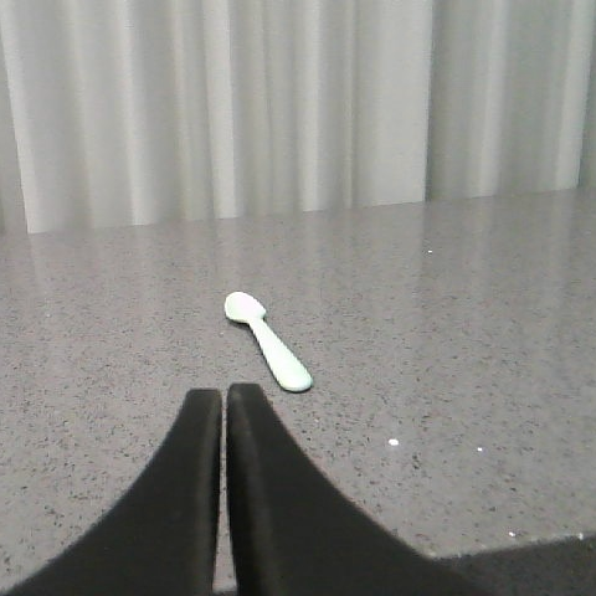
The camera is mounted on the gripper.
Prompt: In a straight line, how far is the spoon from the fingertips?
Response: 379 mm

